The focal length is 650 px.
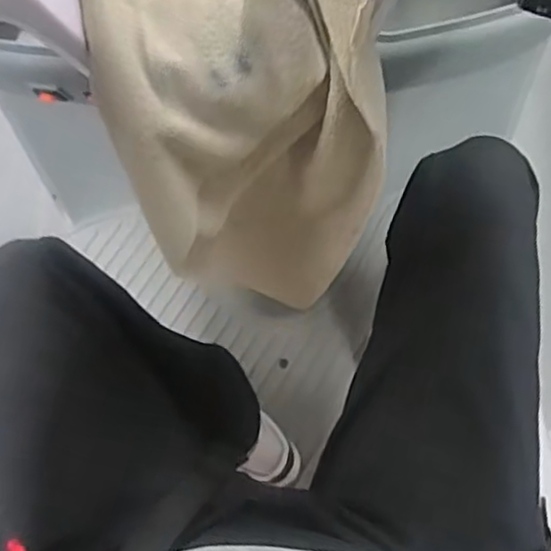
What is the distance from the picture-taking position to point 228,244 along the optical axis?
20.16 inches

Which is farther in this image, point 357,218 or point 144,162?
point 357,218

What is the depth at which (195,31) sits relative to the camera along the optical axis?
394 millimetres

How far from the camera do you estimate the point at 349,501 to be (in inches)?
18.57

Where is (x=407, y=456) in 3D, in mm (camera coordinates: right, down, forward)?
(94, 128, 465)

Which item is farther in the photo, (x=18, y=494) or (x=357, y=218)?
(x=18, y=494)

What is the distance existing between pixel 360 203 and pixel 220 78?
13.1 cm

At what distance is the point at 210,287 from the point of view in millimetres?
1062

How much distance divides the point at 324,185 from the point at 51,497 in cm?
32.5

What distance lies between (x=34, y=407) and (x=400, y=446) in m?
0.31

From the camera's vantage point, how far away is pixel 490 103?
95.0 cm

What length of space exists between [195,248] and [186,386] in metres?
0.23

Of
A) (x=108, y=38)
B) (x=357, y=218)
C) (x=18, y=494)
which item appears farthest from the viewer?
(x=18, y=494)

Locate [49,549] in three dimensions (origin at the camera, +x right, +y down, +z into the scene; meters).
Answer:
(-0.169, 0.205, 0.497)

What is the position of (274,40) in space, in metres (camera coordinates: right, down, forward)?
(0.000, -0.145, 0.399)

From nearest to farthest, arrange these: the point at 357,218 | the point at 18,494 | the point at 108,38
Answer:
1. the point at 108,38
2. the point at 357,218
3. the point at 18,494

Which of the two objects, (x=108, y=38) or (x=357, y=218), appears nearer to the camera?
(x=108, y=38)

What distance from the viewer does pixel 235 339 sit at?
41.13 inches

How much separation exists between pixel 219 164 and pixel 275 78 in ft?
0.22

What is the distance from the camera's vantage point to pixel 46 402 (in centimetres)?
56.5

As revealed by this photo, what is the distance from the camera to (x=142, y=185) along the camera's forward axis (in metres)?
0.41

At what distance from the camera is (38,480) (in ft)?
1.76

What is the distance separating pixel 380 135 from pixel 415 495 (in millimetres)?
245
